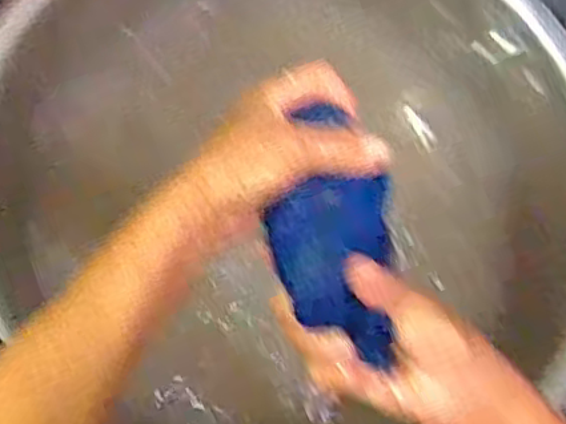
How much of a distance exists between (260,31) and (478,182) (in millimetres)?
308

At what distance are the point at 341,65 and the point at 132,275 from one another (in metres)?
0.596

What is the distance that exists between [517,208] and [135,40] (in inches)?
18.74

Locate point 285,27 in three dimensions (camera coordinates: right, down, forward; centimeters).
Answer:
(0.3, -22.5, 90.1)

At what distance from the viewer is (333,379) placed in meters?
0.445

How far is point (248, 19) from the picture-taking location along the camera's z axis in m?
0.884

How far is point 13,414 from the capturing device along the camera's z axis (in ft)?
1.102

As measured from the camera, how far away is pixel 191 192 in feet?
1.339

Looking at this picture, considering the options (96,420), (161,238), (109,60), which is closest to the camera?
(96,420)

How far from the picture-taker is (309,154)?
423mm

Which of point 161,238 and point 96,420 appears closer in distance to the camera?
point 96,420

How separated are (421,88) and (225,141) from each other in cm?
54.1

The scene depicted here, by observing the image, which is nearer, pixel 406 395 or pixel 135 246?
pixel 135 246

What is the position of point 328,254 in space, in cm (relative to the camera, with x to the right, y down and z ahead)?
(2.4, 2.3, 43.9)

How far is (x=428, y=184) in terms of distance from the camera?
911 mm

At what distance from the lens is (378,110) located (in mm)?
921

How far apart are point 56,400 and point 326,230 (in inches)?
6.95

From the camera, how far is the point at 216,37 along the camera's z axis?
87.9 centimetres

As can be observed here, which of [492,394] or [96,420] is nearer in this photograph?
[96,420]

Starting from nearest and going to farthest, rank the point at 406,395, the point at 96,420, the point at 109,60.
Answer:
the point at 96,420, the point at 406,395, the point at 109,60

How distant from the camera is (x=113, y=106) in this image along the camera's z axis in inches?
33.93

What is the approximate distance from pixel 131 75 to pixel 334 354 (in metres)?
0.524

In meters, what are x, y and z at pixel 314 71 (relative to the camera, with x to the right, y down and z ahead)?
(0.019, -0.086, 0.457)
